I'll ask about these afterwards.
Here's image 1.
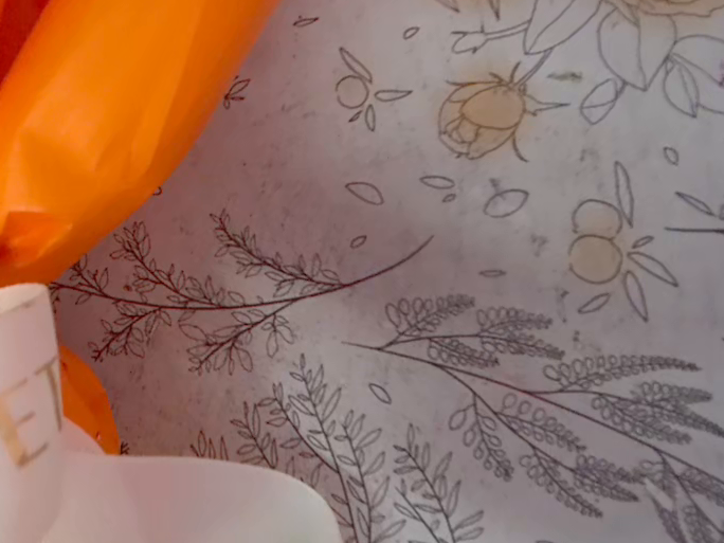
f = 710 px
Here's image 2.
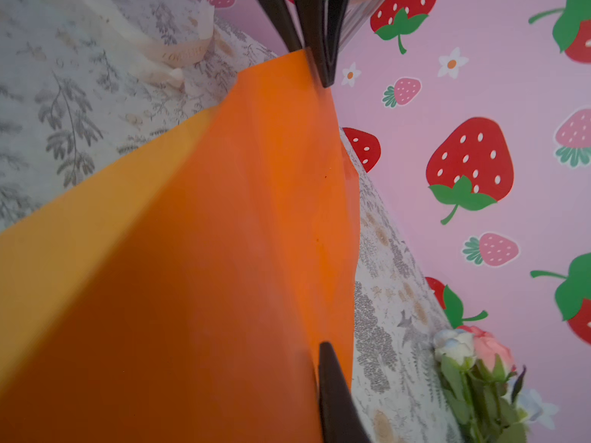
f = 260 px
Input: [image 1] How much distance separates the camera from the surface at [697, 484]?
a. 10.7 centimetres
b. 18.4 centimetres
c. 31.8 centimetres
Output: b
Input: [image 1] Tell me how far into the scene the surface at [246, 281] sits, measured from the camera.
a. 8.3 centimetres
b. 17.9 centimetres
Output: b
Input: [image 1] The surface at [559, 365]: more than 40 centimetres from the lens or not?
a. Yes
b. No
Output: b
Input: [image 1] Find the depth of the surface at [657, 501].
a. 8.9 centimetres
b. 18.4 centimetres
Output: b
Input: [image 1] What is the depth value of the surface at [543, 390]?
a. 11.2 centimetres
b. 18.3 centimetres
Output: b
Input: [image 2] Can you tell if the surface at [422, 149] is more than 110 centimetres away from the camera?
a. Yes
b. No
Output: b
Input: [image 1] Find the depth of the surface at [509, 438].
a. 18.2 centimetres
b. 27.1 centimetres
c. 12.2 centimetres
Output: a
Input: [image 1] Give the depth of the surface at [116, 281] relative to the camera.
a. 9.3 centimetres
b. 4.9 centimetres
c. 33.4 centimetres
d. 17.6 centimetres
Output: d
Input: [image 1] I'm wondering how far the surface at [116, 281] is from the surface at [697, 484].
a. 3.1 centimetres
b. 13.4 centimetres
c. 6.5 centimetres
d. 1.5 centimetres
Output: b
